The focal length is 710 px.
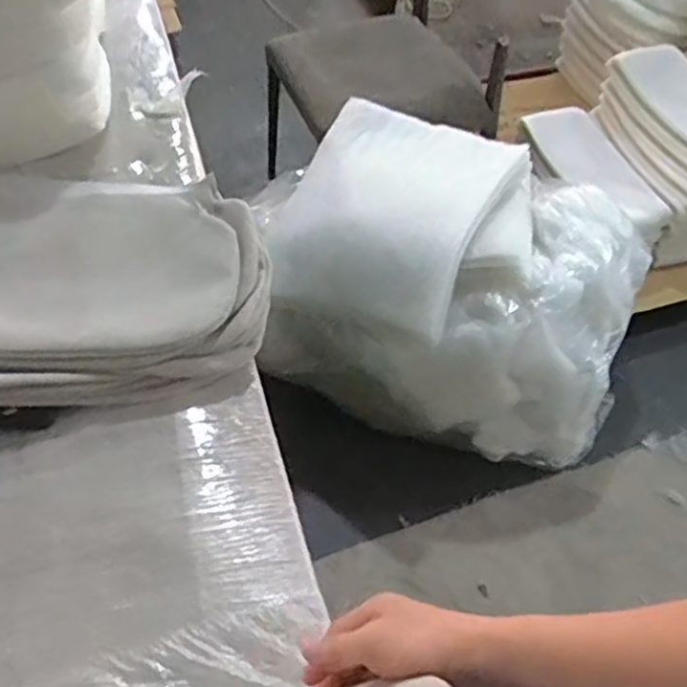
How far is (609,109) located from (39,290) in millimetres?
1635

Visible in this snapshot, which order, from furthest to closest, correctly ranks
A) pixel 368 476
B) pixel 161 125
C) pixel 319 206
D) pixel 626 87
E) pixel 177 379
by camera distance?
pixel 626 87
pixel 368 476
pixel 319 206
pixel 161 125
pixel 177 379

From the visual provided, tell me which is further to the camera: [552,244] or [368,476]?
[368,476]

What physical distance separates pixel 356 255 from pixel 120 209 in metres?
0.539

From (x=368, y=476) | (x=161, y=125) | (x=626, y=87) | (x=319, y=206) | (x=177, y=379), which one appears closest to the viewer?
(x=177, y=379)

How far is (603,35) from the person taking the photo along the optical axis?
202.2 cm

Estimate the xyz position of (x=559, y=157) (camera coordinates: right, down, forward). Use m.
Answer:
(0.581, -0.501, 1.893)

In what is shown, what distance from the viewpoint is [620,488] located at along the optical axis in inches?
61.36

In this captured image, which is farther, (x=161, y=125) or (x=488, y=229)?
(x=488, y=229)

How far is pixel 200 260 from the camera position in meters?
0.816

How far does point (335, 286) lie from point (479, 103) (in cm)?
66.6

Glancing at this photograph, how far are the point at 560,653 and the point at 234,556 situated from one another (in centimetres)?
33.4

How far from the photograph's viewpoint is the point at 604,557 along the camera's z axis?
4.812 ft

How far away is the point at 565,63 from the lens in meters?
2.295

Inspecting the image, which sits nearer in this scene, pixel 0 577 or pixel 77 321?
pixel 0 577

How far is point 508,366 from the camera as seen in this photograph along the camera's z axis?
1.367 meters

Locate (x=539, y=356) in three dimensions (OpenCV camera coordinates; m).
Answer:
(0.377, 0.025, 1.357)

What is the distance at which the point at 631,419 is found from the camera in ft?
5.475

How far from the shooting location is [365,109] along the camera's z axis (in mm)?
1533

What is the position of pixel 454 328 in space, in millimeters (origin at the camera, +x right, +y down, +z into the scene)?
(210, -28, 1336)

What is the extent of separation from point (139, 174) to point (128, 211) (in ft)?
0.578

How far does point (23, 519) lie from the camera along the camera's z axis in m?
0.686

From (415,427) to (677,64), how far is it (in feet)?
3.745
